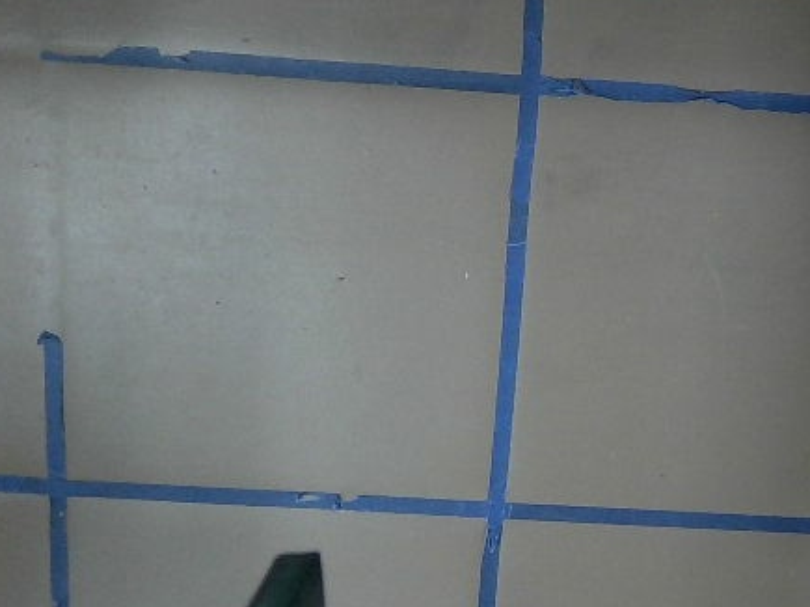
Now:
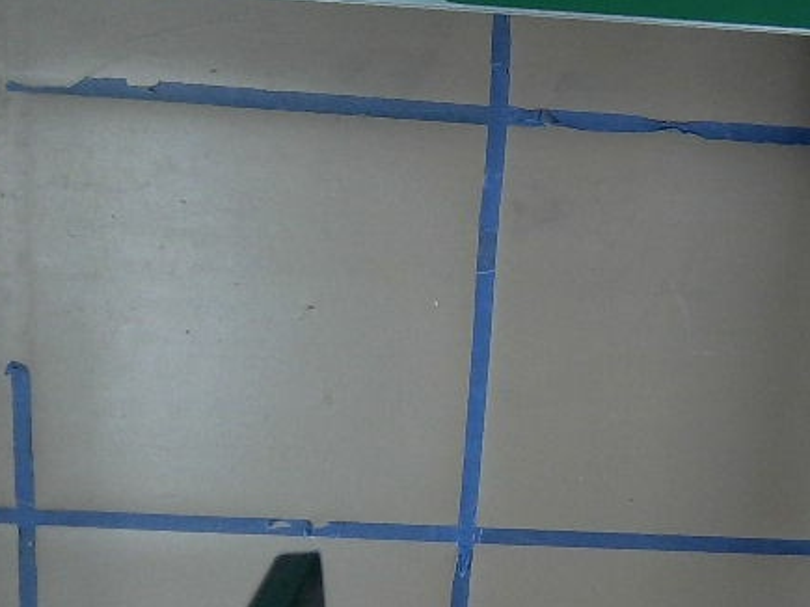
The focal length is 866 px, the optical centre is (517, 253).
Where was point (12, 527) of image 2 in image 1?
[43, 498]
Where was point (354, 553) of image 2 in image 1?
[383, 527]
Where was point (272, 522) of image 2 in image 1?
[301, 495]
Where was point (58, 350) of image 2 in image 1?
[90, 321]
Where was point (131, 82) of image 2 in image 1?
[163, 51]
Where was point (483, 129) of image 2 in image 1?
[515, 99]
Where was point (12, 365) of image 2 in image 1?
[44, 335]
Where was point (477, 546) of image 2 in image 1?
[506, 522]
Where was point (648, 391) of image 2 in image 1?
[681, 366]
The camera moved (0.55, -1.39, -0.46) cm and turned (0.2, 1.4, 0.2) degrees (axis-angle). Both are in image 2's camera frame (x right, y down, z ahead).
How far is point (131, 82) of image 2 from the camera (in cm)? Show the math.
In image 1: (163, 51)
Lens distortion: small
Without the rotation = (163, 51) rotated by (-0.2, -1.4, -0.2) degrees = (138, 53)
Parallax in y = 53 − 82 = -29 px
Pixels from centre = 53 − 253 = -200 px
Depth = (focal length × move down − pixels from centre × move ahead) ÷ parallax = (866 × (-1.39) − (-200) × (-0.46)) ÷ (-29) = (-1203.74 − 92) ÷ (-29) = -1295.74 ÷ (-29) = 44.7 cm
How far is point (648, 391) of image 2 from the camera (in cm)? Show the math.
In image 1: (681, 366)
Lens distortion: small
Without the rotation = (681, 366) rotated by (-0.2, -1.4, -0.2) degrees = (660, 368)
Parallax in y = 368 − 391 = -23 px
Pixels from centre = 368 − 253 = 115 px
Depth = (focal length × move down − pixels from centre × move ahead) ÷ parallax = (866 × (-1.39) − 115 × (-0.46)) ÷ (-23) = (-1203.74 − (-52.9)) ÷ (-23) = -1150.84 ÷ (-23) = 50.0 cm
